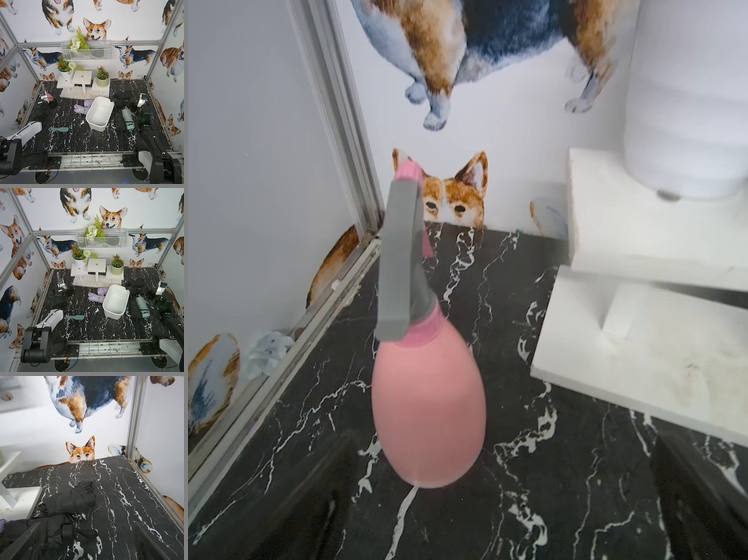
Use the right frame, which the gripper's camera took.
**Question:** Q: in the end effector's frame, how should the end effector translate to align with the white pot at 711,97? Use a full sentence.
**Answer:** Aligning the claw with the white pot at 711,97 in the tool frame takes 117 millimeters right and 91 millimeters up.

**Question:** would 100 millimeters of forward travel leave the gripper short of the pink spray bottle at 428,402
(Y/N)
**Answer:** N

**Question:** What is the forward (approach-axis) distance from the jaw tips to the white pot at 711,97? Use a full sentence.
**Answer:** The gripper's remaining advance to be level with the white pot at 711,97 is 138 millimeters.

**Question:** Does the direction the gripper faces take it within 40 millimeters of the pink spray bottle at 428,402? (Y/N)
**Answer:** N

